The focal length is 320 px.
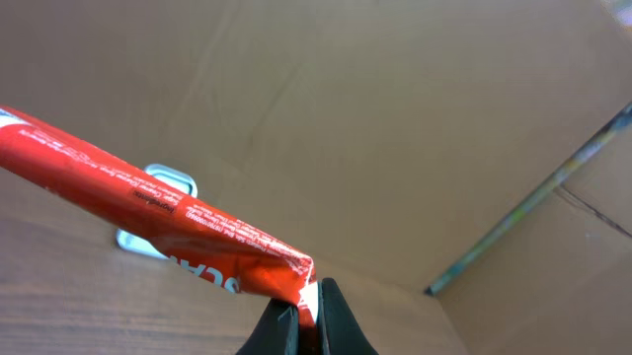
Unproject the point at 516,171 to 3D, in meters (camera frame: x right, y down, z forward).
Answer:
(0.462, -0.012, 0.721)

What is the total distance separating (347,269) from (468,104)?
1.471ft

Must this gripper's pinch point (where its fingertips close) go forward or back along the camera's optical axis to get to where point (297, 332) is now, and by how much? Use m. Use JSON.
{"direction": "back", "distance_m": 0.023}

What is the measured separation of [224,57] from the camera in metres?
0.532

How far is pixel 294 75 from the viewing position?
55.9 cm

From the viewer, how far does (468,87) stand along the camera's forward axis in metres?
0.602

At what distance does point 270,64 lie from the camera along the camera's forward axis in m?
0.546

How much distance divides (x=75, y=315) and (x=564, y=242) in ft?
2.921

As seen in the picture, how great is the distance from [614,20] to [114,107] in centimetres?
89.7

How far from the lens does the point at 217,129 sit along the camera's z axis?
59.6 centimetres

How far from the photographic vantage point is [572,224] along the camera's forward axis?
0.694m

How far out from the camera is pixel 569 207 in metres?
0.711

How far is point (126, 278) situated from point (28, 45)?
38.7 cm

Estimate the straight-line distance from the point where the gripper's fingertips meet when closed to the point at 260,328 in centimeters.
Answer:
3.3

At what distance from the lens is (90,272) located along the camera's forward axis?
422mm

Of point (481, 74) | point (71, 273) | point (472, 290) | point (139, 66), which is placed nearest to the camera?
point (71, 273)

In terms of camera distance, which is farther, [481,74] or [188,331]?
[481,74]

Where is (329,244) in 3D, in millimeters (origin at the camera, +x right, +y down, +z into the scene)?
(39, 165, 779)

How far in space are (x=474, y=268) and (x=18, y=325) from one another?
0.897 m

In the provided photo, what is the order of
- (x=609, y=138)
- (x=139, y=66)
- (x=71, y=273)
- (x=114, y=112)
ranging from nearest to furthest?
(x=71, y=273) → (x=139, y=66) → (x=114, y=112) → (x=609, y=138)

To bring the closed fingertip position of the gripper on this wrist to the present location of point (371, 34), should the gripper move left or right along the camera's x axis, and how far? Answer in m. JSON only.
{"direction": "right", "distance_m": 0.098}

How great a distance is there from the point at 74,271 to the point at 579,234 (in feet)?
3.012

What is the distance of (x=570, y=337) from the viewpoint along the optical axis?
628 mm

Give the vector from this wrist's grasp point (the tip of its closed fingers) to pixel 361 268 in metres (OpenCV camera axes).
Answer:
(0.122, 0.197, 0.706)

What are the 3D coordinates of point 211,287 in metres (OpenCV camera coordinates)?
(-0.162, 0.178, 0.511)

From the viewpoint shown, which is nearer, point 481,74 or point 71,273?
point 71,273

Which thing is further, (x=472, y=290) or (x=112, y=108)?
(x=472, y=290)
